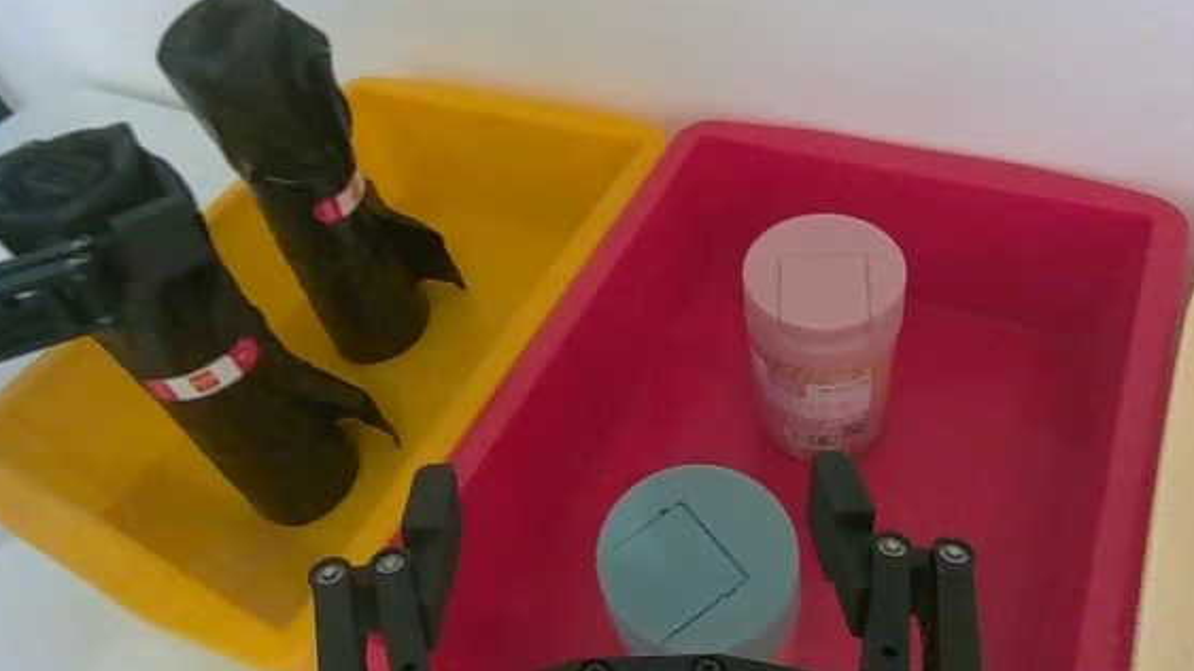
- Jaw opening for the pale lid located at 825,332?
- 1.9 inches.
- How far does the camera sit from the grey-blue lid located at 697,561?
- 7.9 inches.
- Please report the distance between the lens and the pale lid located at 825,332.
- 9.7 inches.
